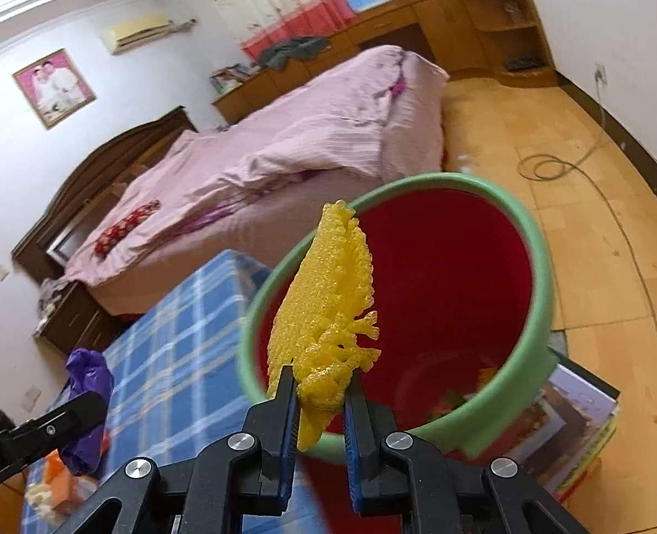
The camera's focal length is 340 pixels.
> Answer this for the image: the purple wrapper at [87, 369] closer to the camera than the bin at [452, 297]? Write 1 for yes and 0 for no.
1
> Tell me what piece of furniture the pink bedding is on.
On the bed.
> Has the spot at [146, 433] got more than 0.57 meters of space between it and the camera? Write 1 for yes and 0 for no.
0
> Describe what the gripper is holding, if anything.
The gripper is holding a crinkled yellow item.
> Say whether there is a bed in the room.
Yes, there is.
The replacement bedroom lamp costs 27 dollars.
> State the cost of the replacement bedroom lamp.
The replacement bedroom lamp costs 27 dollars.
